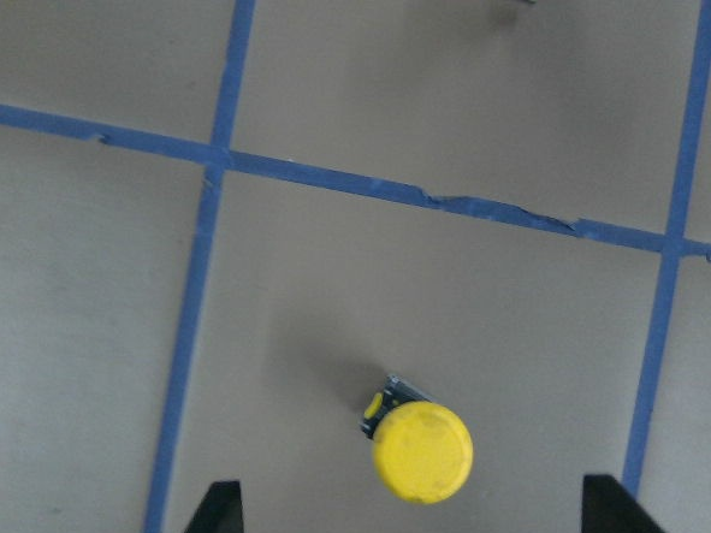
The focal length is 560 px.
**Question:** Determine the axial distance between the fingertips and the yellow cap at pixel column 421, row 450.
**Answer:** About 5.5 cm

